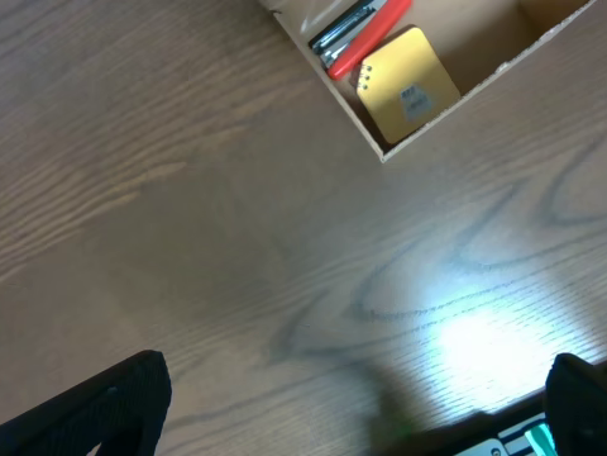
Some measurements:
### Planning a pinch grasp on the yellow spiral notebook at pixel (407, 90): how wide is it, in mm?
Best guess: 78 mm.

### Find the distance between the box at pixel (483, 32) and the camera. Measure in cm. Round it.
Close to 38 cm.

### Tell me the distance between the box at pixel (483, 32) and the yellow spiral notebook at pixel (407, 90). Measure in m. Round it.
About 0.09 m apart.

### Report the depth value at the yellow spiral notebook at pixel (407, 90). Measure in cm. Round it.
Roughly 38 cm from the viewpoint.

